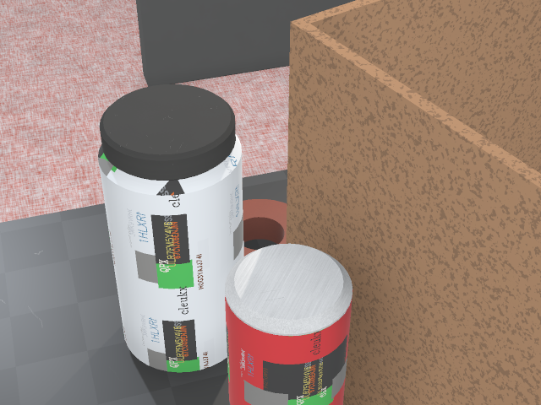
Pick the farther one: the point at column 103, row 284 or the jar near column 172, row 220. the point at column 103, row 284
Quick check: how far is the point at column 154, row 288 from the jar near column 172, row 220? approximately 2 in
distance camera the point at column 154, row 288 approximately 18 in
